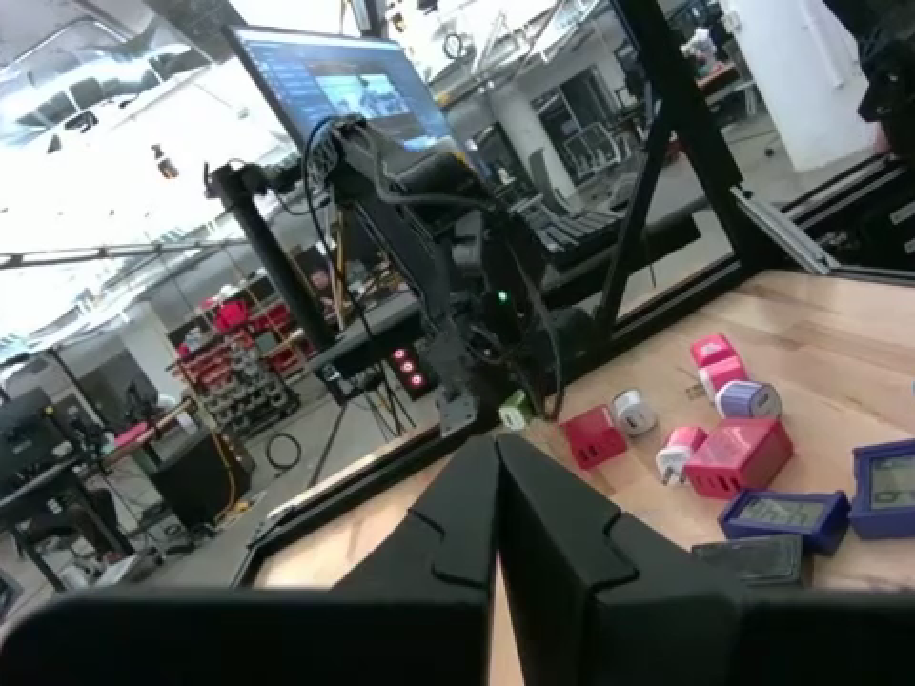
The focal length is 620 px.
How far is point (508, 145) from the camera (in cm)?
487.9
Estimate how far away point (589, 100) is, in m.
4.885
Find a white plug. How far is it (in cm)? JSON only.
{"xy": [635, 418], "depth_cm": 55.0}
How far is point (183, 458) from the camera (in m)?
4.668
